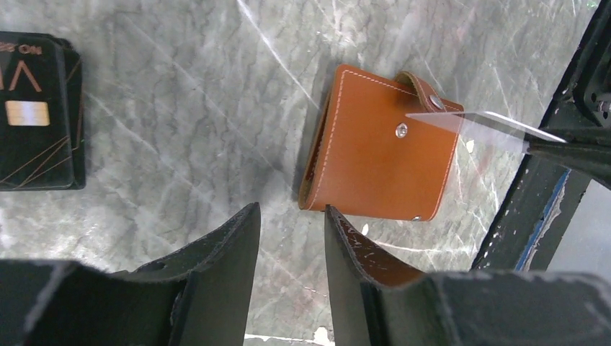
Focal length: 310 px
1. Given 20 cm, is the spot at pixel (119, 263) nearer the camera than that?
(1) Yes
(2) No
1
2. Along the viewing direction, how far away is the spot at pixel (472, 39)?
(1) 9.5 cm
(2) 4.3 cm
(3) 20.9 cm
3
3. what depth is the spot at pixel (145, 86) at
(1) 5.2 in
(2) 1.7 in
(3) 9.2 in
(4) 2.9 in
1
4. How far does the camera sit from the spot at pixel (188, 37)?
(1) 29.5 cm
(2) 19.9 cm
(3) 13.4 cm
3
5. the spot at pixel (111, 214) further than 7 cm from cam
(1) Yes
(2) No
1
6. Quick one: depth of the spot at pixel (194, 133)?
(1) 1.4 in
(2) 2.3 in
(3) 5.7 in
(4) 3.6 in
3
